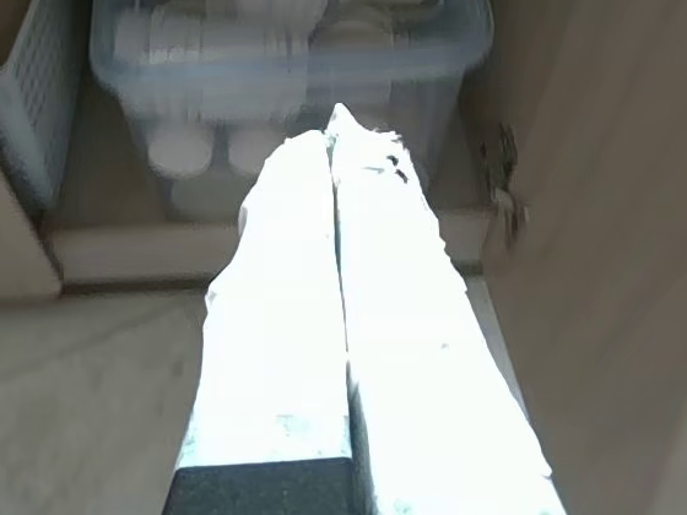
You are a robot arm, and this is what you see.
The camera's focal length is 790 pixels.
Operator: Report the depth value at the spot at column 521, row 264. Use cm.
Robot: It's about 66.6cm away.
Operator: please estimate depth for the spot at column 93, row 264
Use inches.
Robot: It's roughly 29.3in from the lens.
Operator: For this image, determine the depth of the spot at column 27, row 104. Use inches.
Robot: 25.3in from the camera.
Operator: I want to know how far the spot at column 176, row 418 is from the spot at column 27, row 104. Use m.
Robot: That's roughly 0.324m.
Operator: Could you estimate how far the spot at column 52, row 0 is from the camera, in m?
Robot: It's about 0.666m away.
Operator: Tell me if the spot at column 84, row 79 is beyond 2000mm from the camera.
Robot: no
